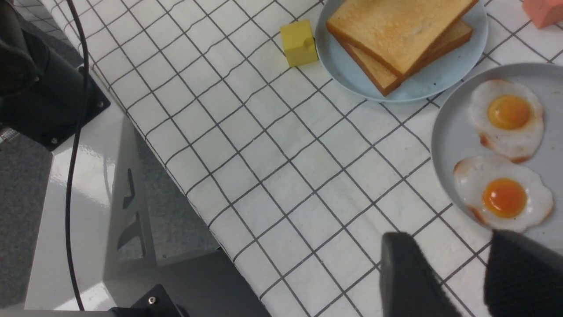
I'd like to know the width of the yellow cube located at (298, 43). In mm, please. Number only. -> 36
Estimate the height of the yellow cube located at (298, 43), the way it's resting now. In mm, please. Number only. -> 34
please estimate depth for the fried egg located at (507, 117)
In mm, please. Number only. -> 400
